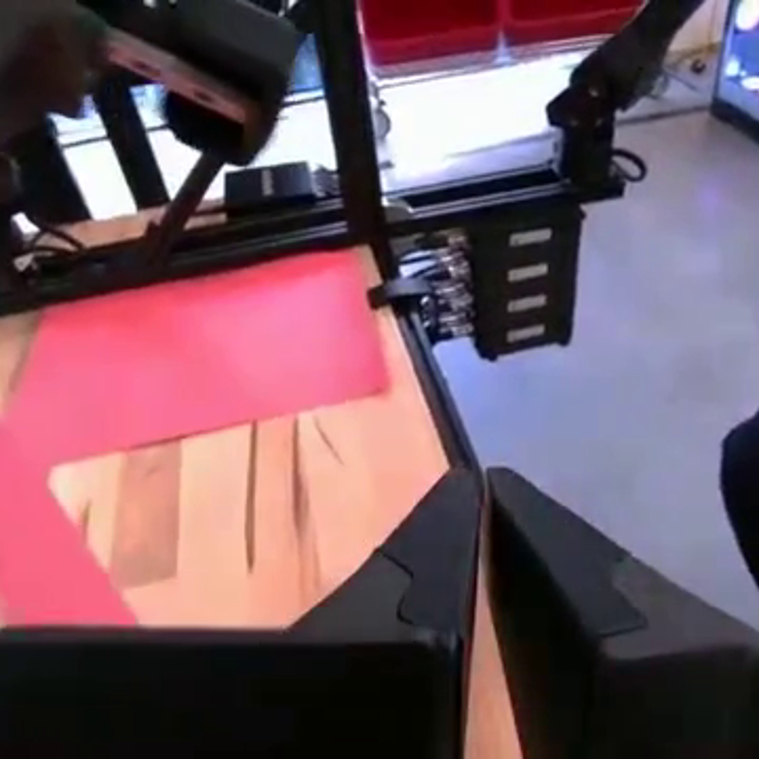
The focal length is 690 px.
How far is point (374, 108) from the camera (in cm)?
62.5
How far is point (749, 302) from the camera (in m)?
1.764
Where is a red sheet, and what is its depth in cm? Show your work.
Position in the image: (176, 359)
Endpoints: (18, 393), (374, 316)
Size in the image = sqrt((374 - 18)^2 + (393 - 316)^2) = 364 px
Physical size ≈ 31.6 cm
Depth = focal length * physical size / size in the image = 690 * 31.6 / 364 = 59.9 cm
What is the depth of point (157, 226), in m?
0.691
